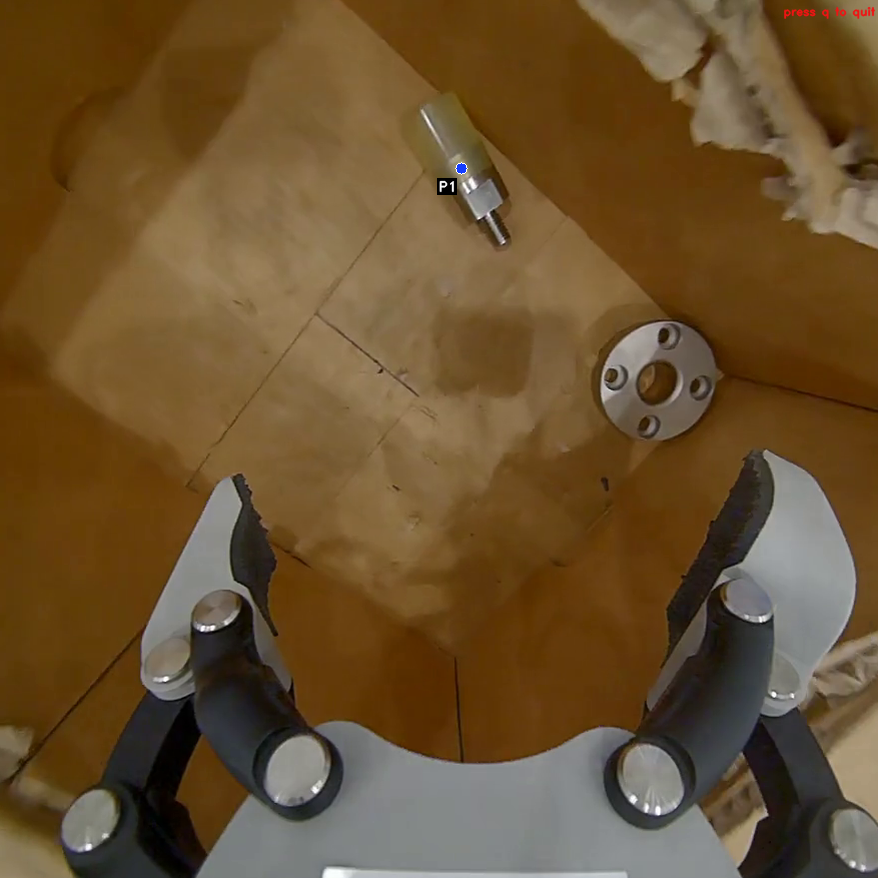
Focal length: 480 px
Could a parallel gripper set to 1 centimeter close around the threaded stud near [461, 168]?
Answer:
no
